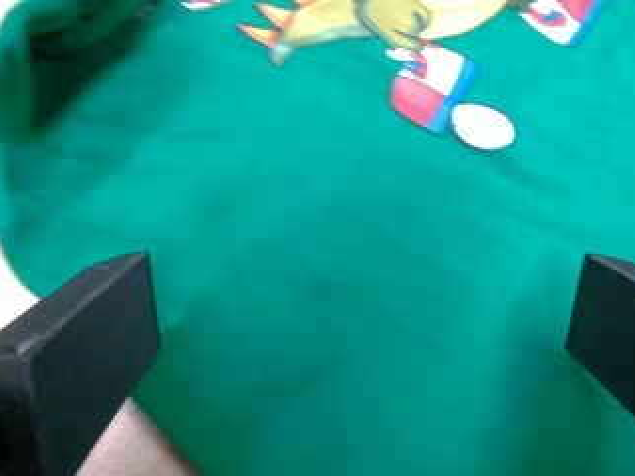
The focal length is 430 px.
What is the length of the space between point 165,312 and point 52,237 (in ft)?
0.108

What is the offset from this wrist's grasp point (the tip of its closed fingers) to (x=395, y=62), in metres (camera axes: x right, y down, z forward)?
(0.016, -0.067, 0.033)

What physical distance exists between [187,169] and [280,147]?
0.076 ft

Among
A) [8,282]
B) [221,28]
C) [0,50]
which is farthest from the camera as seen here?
[221,28]

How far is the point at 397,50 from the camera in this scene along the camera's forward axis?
0.149m

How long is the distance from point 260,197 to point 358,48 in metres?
0.077

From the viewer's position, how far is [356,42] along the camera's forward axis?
14.9 cm

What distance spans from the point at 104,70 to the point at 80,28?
0.89 inches

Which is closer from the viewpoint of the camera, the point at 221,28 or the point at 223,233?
the point at 223,233

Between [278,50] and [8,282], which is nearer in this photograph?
[8,282]

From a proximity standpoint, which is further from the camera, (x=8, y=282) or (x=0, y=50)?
(x=0, y=50)

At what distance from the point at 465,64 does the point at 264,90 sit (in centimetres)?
7.2

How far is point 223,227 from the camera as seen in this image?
3.86 inches

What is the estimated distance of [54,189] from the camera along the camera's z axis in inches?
4.02

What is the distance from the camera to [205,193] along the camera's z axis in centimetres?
10.2

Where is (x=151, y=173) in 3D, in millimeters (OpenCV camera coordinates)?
(-40, -16, 104)

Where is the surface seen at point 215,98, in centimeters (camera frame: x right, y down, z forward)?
(-2.7, -3.8, 11.6)

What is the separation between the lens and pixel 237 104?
11.5cm

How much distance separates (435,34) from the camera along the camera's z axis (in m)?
0.154

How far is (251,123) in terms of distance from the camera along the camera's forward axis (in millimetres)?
112

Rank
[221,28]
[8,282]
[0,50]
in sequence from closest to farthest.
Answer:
[8,282] < [0,50] < [221,28]

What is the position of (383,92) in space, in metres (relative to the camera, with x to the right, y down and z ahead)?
(0.022, -0.048, 0.140)

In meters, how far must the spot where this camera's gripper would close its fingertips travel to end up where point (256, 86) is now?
0.059

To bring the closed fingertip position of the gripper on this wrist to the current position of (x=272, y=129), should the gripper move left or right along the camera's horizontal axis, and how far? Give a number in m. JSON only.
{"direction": "left", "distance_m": 0.023}

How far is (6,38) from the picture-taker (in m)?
0.121
